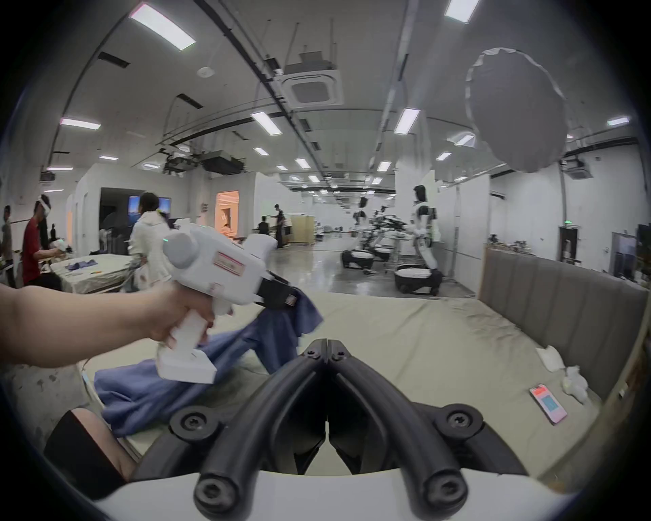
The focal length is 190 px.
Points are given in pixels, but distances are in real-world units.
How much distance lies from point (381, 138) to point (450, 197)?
15.241 feet

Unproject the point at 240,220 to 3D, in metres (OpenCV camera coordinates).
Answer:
(-3.457, -1.611, 7.302)

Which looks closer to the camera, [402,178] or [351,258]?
[351,258]

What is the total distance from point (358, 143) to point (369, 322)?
869.0 cm

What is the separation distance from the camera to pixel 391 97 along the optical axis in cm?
346.9

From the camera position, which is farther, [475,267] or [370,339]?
[475,267]

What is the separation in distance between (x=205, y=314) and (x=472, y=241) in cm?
333.7

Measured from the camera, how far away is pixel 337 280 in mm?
3366

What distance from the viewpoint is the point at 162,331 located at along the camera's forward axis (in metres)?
0.170

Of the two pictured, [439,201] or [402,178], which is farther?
[402,178]

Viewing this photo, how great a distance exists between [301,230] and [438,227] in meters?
5.627

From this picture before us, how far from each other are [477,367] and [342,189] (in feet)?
28.519

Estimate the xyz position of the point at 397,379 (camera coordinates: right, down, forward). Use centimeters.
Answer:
(20.2, 33.2, 45.2)

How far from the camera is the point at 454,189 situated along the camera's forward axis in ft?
9.753

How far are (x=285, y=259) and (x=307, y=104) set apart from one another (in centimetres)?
385.6

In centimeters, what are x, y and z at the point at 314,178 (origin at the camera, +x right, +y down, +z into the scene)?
(-51.0, -385.6, 857.5)

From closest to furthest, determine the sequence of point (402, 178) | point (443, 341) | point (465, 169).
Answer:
point (443, 341), point (402, 178), point (465, 169)

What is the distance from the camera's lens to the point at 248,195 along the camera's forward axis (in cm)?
708.2

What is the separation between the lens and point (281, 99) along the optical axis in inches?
128.18

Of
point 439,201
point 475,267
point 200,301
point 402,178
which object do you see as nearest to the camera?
point 200,301

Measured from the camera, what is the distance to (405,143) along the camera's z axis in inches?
214.90

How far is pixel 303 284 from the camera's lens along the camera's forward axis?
3050mm

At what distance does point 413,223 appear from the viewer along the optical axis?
8.791 ft
